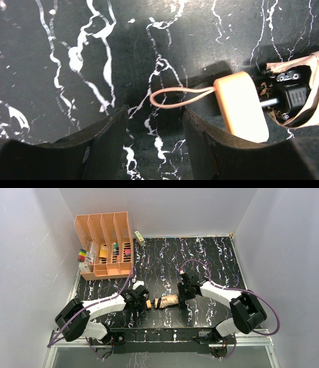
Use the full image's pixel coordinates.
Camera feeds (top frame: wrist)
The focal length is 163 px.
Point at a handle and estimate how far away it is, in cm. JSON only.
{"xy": [241, 106], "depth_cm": 11.4}
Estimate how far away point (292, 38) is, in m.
0.127
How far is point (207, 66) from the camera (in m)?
0.136
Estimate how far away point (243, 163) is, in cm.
4.9
